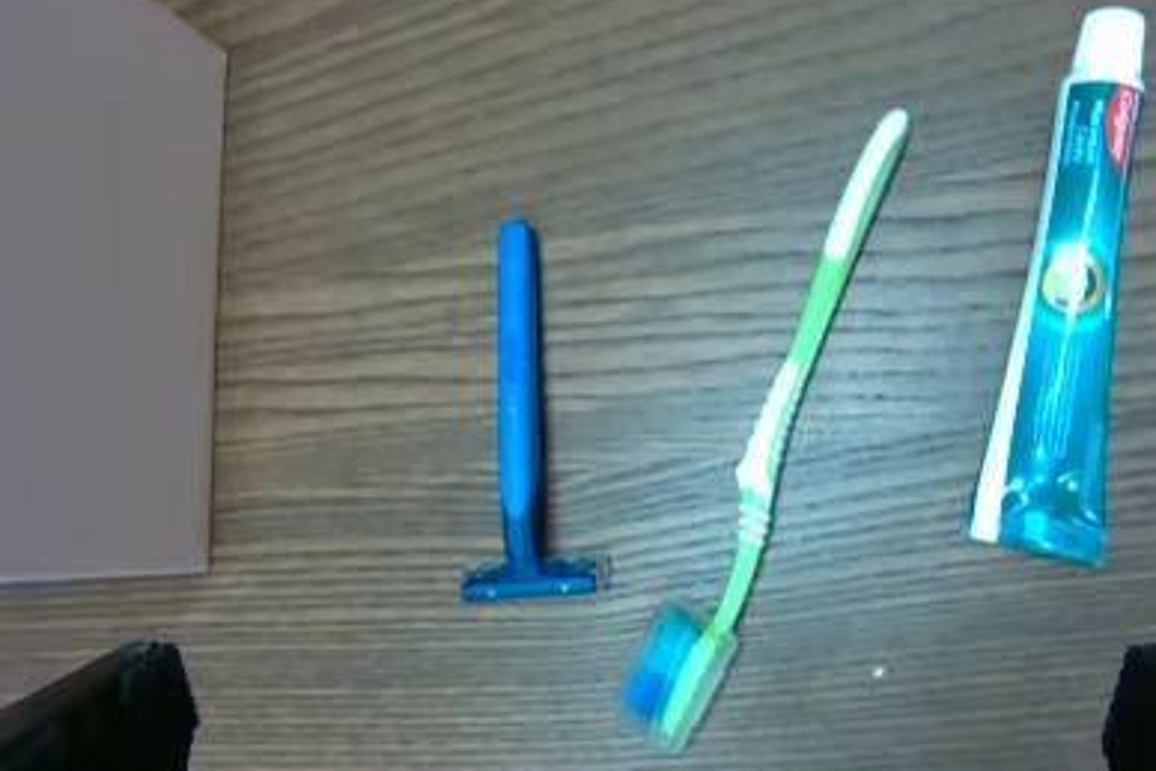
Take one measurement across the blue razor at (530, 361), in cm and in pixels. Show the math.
Physical size ≈ 10.9 cm
Endpoints: (530, 230), (530, 596)
Size in the image = 596 - 230 = 366 px
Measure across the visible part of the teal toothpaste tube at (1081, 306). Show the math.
Physical size ≈ 14.6 cm
Endpoints: (1033, 549), (1140, 12)
Size in the image = √((1140 - 1033)² + (549 - 12)²) = 548 px
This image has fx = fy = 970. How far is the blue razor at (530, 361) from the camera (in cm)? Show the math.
Depth = focal length · physical size / size in the image = 970 · 10.9 / 366 = 28.9 cm
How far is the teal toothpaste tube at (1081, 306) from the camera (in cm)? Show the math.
Depth = focal length · physical size / size in the image = 970 · 14.6 / 548 = 25.8 cm
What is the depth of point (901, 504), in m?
0.265
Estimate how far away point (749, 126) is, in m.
0.298
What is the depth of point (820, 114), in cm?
29.3
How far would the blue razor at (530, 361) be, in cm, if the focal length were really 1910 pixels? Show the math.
Depth = focal length · physical size / size in the image = 1910 · 10.9 / 366 = 56.9 cm
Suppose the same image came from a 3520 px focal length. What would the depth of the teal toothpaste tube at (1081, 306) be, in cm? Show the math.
Depth = focal length · physical size / size in the image = 3520 · 14.6 / 548 = 93.8 cm
